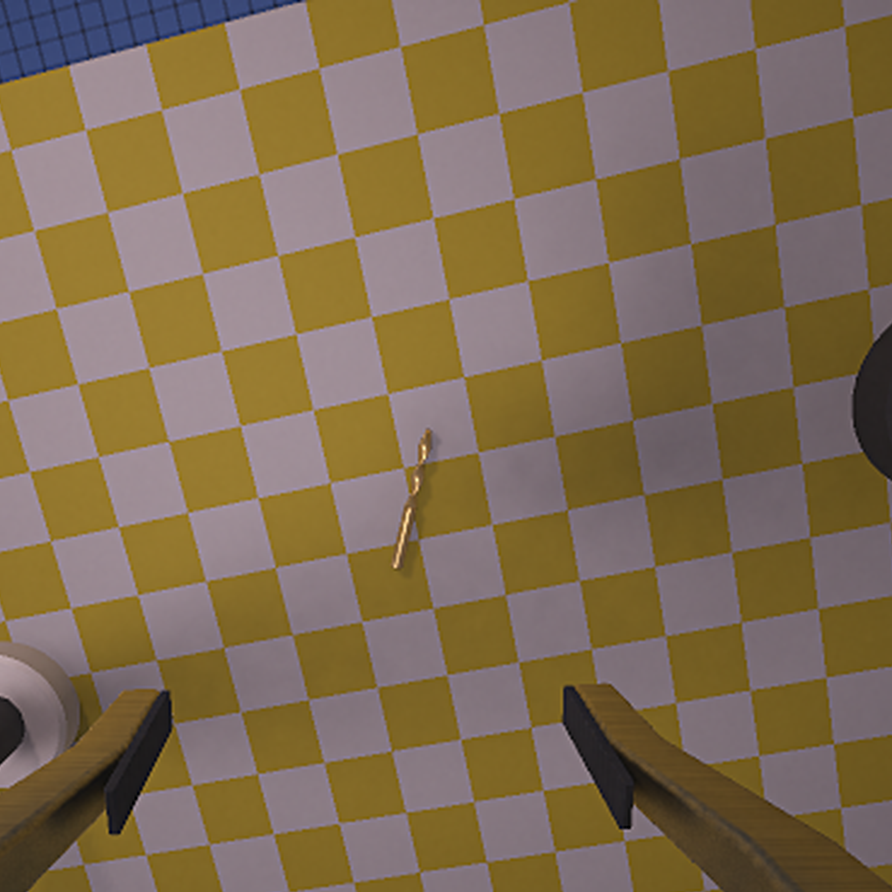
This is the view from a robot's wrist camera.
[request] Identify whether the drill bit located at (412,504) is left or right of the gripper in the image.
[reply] Right
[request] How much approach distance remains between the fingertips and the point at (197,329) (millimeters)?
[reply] Approximately 238 mm
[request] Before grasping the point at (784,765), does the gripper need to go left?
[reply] No
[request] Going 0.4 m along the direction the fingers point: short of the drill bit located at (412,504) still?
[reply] No
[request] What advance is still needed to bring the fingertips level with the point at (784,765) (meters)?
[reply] Approximately 0.219 m
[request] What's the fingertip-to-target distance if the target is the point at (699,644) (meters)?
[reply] Approximately 0.315 m
